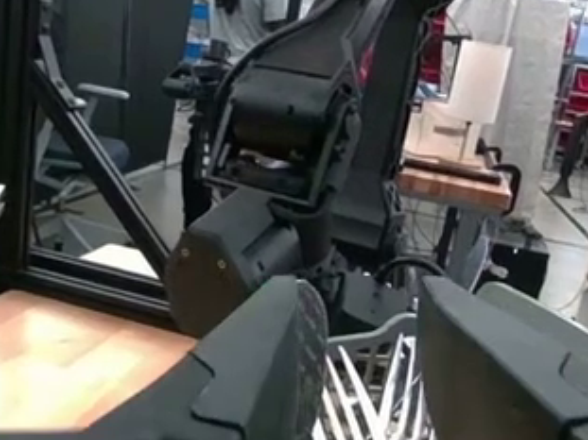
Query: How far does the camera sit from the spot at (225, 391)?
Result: Around 0.07 meters.
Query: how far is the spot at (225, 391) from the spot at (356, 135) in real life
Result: Roughly 0.32 meters in a straight line.
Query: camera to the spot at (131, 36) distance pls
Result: About 3.61 meters from the camera.
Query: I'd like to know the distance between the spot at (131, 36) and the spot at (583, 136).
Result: It comes to 3.61 meters.
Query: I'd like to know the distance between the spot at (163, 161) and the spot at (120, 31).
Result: It's about 0.94 meters.
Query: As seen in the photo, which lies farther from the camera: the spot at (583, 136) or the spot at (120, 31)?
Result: The spot at (583, 136).
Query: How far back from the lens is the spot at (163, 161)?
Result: It's roughly 4.14 meters from the lens.
